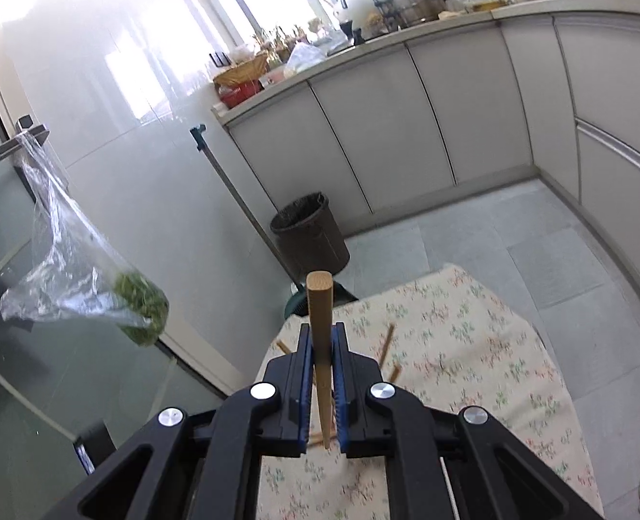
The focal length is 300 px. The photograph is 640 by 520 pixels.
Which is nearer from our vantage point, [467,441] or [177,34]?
[467,441]

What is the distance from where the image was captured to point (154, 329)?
0.368 metres

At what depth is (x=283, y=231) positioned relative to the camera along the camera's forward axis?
1122 millimetres

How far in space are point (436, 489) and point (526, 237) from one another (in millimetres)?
1125

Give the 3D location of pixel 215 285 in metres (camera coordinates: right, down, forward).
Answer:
(-0.317, 0.078, 0.869)

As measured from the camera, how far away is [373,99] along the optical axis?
1.007 m

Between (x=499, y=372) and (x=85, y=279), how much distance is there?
630 millimetres

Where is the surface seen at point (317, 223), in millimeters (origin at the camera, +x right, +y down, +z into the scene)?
(-9, -136, 1112)

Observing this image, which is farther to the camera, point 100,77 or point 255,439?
point 100,77

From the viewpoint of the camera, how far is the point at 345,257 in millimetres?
1287

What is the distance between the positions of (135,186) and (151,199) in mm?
62

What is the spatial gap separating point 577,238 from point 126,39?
170.9cm

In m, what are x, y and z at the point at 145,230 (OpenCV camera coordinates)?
(-0.443, -0.074, 0.664)

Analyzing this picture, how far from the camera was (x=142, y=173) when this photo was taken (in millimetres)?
685

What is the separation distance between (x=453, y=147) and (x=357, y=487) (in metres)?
1.191

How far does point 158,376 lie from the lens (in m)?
0.485

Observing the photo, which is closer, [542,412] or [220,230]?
[542,412]

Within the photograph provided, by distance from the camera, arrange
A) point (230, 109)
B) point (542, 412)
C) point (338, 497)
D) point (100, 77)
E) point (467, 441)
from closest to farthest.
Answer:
point (467, 441) < point (542, 412) < point (338, 497) < point (100, 77) < point (230, 109)

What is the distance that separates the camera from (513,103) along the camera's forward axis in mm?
896

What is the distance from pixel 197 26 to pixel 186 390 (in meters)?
1.623

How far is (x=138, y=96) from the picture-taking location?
0.697 metres

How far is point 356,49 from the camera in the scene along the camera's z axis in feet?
2.880

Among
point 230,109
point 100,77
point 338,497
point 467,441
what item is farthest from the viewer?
point 230,109
